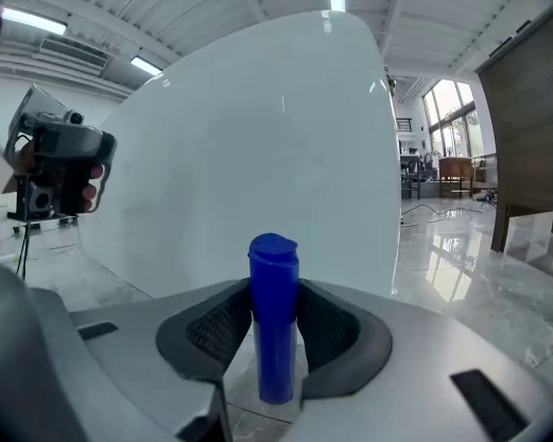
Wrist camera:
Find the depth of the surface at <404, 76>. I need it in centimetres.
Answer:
365.7 centimeters
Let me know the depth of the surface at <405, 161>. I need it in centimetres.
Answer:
217.4 centimeters
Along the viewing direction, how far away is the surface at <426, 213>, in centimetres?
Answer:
111.1 centimeters
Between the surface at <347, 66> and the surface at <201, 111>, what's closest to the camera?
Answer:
The surface at <347, 66>
